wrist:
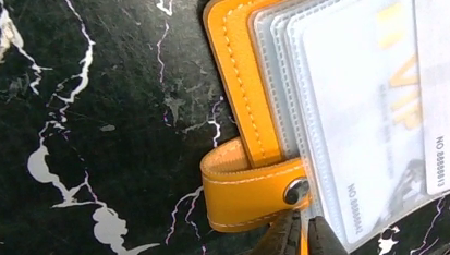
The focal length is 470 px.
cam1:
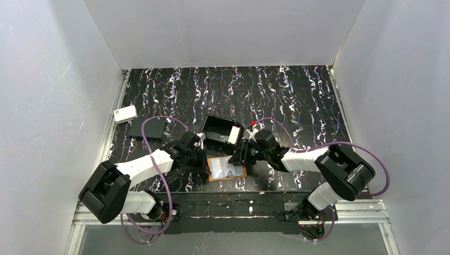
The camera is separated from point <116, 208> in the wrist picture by 0.133 metres.
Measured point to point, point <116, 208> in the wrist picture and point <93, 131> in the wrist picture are 0.024 metres apart.
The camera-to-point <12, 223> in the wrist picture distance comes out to 0.124 metres.
